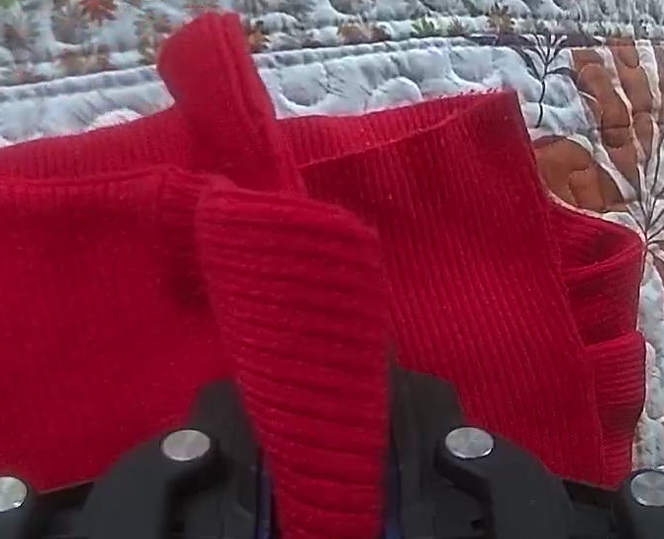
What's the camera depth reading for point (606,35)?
250 mm.
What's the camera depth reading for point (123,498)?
71 mm.
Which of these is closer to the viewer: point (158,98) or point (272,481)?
Point (272,481).
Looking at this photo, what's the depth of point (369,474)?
81 mm.
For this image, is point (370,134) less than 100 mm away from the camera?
Nope.
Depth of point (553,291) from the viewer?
215 mm.
